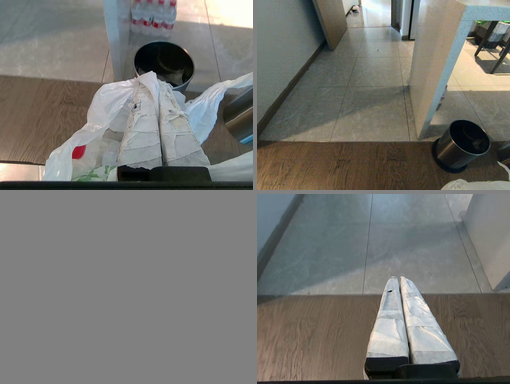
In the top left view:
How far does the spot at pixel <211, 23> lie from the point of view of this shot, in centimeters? Roughly 112.3 centimeters from the viewpoint.
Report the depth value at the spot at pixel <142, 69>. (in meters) Roughly 0.646 meters from the viewpoint.
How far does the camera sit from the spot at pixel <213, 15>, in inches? Roughly 45.8 inches from the viewpoint.
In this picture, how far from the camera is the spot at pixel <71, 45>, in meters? About 1.010 meters from the camera.
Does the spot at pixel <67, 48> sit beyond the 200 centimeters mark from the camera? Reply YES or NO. NO.
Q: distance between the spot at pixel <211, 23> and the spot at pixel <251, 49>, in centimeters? Close to 30.9 centimeters.
